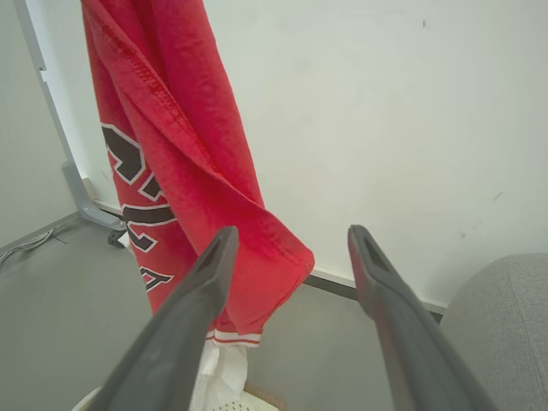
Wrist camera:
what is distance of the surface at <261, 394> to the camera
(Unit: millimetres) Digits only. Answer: 383
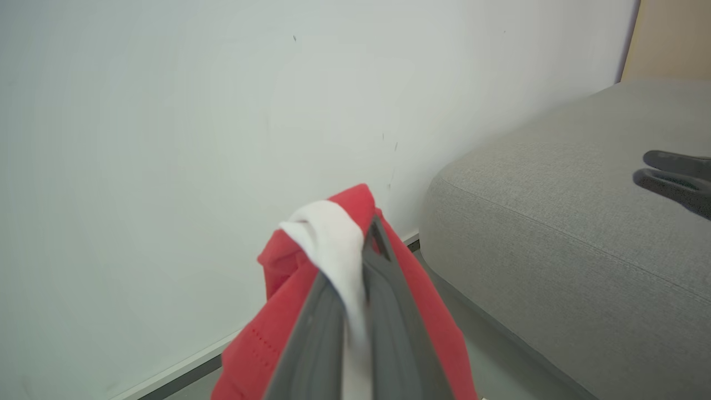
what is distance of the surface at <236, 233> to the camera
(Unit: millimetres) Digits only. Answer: 501
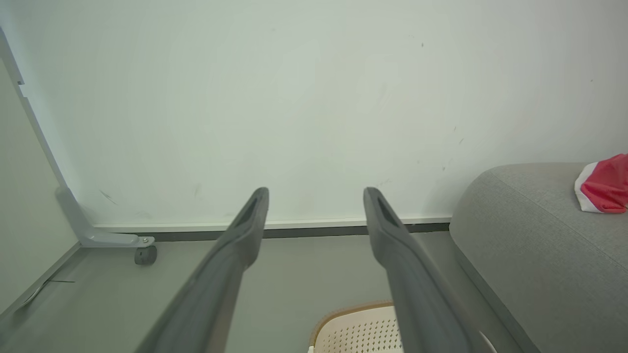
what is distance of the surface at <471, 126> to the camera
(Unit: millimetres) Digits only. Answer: 682
